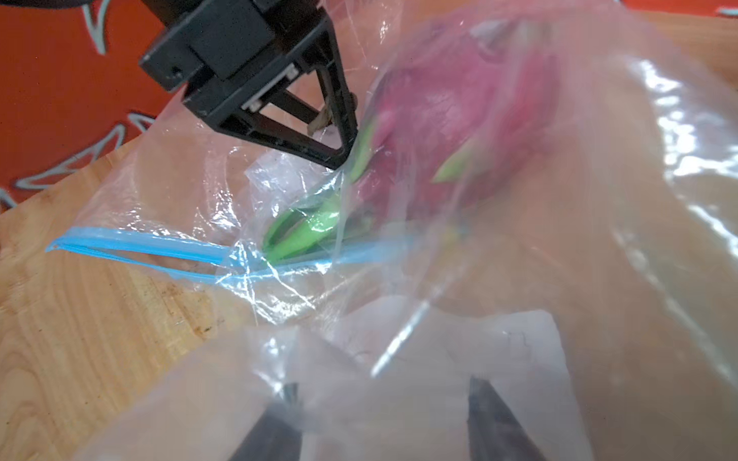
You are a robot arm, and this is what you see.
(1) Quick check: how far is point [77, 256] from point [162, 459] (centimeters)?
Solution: Approximately 18.0 cm
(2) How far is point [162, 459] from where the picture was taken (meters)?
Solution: Approximately 0.159 m
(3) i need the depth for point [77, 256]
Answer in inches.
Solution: Approximately 10.4 in
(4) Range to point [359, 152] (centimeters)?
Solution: Approximately 20.5 cm
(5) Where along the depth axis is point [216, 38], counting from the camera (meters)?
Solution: Approximately 0.130 m
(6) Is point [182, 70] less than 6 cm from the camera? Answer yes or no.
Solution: No
